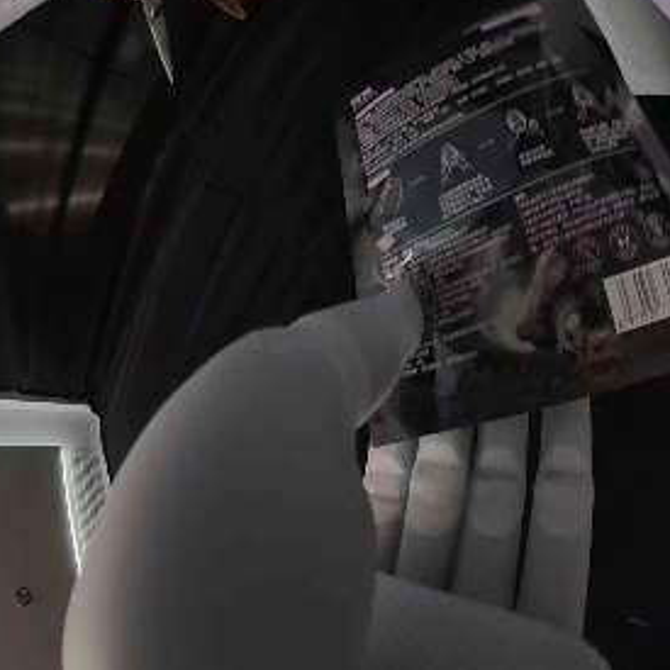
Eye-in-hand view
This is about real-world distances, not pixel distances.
Find the distance between the spot at (210, 140) and the spot at (300, 59). No need to be exact.
15 inches.

Find the distance between the spot at (198, 222) and the spot at (315, 164). No need to be exact.
18 inches.

What's the depth of the spot at (157, 342) in this frame? No need to be exact.
42 inches.

